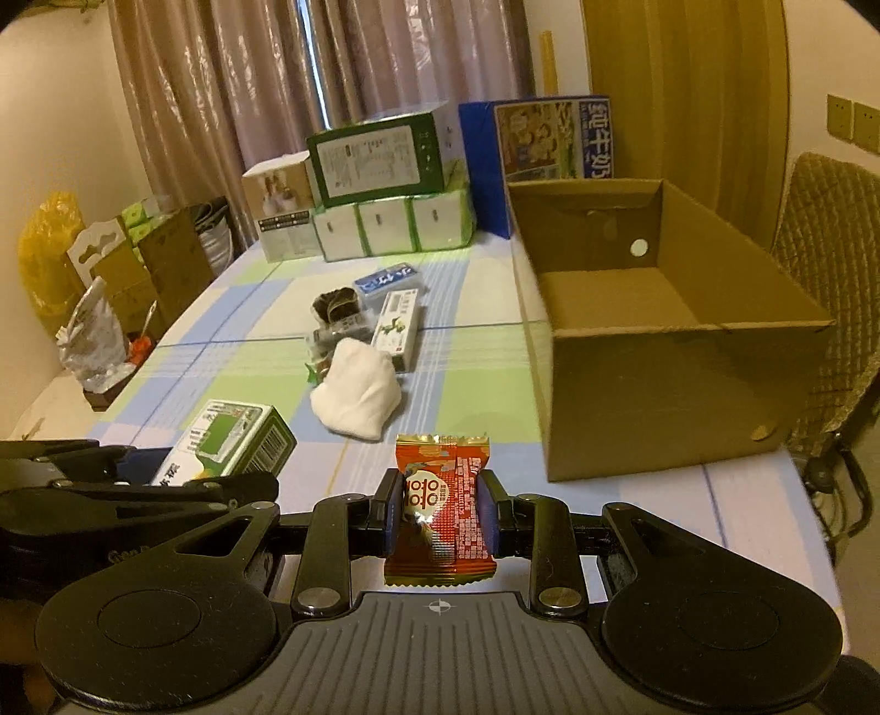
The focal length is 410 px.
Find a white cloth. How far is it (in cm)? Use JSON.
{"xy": [358, 393], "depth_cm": 36.1}
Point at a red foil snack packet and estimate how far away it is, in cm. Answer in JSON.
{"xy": [441, 547], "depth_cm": 13.1}
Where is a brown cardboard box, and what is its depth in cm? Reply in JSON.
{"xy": [682, 353], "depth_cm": 20.9}
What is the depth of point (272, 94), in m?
1.294
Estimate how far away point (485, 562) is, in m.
0.129
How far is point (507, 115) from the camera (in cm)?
51.6
